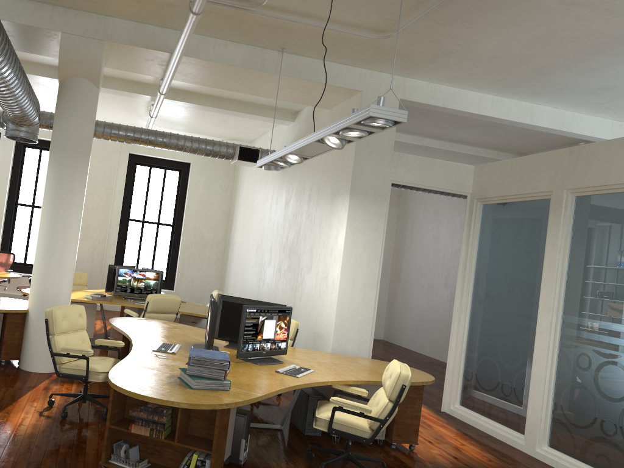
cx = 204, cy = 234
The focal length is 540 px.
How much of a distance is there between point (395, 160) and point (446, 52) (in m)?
1.49

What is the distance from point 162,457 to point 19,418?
164 centimetres

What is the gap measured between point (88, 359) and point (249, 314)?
1.58 m

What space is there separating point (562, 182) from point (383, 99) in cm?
329

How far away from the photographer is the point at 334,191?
7653 millimetres

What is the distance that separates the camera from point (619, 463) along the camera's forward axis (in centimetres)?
503

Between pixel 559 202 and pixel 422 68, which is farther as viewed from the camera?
pixel 422 68

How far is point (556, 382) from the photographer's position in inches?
229

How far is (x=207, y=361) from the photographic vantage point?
4.04 m

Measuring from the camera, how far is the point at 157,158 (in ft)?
45.3

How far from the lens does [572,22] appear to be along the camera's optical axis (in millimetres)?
5292

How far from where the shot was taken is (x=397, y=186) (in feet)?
34.2

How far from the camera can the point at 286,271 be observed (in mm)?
9170

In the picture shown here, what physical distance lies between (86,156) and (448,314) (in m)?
9.17

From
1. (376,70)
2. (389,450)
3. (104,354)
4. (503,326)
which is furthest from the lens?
(104,354)

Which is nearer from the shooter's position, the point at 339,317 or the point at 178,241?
the point at 339,317

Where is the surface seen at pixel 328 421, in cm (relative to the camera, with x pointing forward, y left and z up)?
(450, -103, -157)

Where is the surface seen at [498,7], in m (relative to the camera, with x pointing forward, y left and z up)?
(5.19, -2.82, 2.17)

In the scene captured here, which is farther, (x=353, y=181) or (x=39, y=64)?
(x=39, y=64)

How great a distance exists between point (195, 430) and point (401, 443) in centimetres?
258

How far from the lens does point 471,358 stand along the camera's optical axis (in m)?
7.14

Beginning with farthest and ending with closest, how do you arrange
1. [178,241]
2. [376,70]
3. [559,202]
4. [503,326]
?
[178,241], [376,70], [503,326], [559,202]

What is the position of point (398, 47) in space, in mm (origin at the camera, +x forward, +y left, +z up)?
(6380, -2292, 2205)
